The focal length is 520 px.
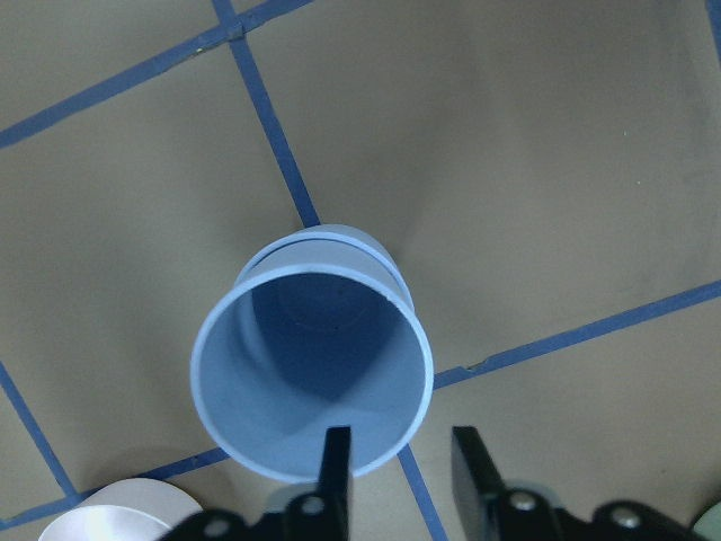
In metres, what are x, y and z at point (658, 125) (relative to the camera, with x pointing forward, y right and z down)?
(0.286, 0.162, -0.079)

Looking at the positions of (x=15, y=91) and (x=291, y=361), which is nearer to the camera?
(x=291, y=361)

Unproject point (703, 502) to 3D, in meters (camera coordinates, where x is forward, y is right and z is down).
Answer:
(0.338, 0.222, 0.151)

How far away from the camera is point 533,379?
327 mm

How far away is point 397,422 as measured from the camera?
0.639ft

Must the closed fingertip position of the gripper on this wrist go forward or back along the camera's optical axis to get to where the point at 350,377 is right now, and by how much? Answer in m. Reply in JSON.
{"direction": "forward", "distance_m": 0.087}

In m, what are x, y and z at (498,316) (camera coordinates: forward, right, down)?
(0.319, 0.082, 0.028)

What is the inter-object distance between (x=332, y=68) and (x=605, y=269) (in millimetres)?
195

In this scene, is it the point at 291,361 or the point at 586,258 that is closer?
the point at 291,361

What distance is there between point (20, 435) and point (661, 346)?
0.430 metres

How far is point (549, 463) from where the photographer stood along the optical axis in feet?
1.116

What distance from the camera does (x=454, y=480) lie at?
0.157 metres

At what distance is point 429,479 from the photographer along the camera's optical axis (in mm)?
350

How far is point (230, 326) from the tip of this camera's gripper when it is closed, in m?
0.089

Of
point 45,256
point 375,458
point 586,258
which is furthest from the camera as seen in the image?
point 45,256

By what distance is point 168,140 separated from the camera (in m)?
0.309

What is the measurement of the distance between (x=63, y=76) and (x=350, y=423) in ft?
0.855

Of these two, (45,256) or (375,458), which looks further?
(45,256)

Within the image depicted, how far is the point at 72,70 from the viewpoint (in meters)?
0.303

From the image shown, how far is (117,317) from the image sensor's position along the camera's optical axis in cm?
33.9

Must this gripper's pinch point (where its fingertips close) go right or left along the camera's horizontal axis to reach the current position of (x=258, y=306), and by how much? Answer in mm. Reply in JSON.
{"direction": "left", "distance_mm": 62}

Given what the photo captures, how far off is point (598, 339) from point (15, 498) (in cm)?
42.2

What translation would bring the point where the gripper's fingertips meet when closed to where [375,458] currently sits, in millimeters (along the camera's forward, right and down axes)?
(24, -7, 8)

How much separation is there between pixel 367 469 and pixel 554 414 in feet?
0.626

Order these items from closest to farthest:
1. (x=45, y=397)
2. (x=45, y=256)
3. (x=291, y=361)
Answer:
(x=291, y=361) → (x=45, y=256) → (x=45, y=397)

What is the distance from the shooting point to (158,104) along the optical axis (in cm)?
30.4

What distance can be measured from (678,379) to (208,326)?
288mm
